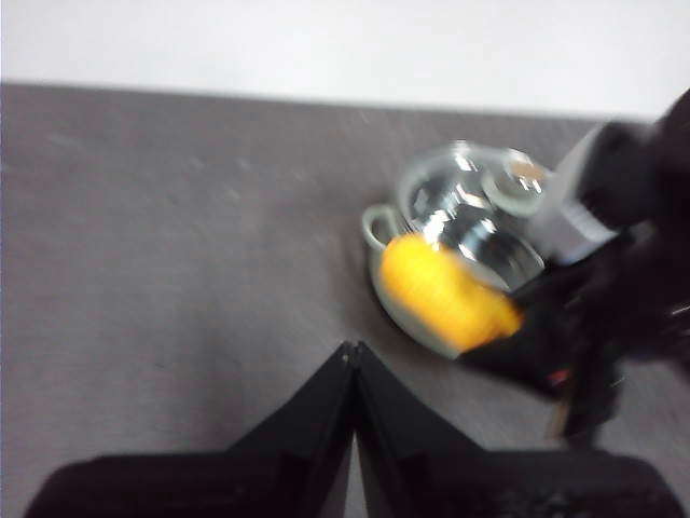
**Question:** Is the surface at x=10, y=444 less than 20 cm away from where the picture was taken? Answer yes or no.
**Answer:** No

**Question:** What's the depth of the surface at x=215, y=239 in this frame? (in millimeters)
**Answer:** Approximately 598 mm.

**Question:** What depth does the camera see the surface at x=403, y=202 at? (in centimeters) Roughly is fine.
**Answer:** The camera is 50 cm from the surface at x=403, y=202.

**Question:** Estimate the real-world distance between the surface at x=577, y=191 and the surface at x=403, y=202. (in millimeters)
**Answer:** About 261 mm apart.

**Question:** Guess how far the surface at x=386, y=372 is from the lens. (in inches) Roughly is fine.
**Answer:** The camera is 4 in from the surface at x=386, y=372.

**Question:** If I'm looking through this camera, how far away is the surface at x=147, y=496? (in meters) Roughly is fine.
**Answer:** It's about 0.05 m away.

